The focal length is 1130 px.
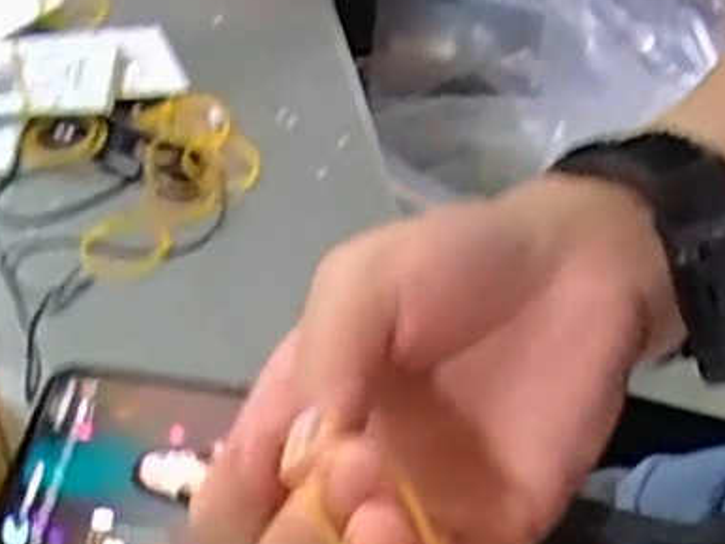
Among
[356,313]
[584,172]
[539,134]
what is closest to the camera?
[356,313]

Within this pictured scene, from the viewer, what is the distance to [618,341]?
26.7 cm

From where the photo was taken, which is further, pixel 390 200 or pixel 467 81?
pixel 467 81

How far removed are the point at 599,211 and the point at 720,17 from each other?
0.307m

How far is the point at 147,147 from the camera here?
0.465 metres

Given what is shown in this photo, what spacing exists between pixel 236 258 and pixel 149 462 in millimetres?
111

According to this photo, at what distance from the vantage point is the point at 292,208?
456 millimetres

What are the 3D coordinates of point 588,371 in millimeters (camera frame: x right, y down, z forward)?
(52, 23, 263)

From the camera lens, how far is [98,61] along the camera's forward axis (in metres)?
0.506

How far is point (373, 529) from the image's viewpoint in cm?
21.0

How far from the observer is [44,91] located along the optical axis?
480mm

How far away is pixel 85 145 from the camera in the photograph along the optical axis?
47.3 centimetres

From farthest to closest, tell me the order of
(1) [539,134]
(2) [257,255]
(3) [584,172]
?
(1) [539,134], (2) [257,255], (3) [584,172]

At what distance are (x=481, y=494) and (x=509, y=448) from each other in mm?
12

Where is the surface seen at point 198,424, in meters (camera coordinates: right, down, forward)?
(-0.054, 0.050, 0.365)

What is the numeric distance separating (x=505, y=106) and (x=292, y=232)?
310mm

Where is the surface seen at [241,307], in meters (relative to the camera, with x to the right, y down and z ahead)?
(-0.048, 0.014, 0.448)

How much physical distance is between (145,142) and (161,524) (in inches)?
7.26

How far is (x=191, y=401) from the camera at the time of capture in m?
0.373

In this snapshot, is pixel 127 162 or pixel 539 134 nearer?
pixel 127 162

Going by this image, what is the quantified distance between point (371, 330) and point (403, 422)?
29 mm

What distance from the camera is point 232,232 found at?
0.444 m

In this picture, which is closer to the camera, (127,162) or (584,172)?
(584,172)
